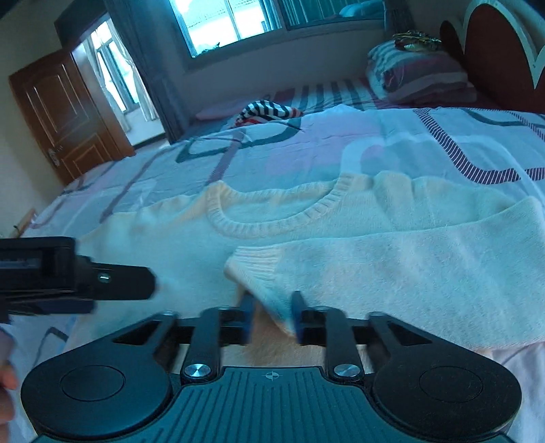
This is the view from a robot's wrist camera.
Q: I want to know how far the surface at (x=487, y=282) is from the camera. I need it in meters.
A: 0.129 m
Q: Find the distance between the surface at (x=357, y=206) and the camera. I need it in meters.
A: 0.219 m
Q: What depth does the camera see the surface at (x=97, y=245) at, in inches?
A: 12.2 in
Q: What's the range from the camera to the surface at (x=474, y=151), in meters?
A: 0.236 m
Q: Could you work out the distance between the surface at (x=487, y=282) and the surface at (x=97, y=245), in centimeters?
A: 44.7 cm
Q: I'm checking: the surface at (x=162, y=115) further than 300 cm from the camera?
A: no
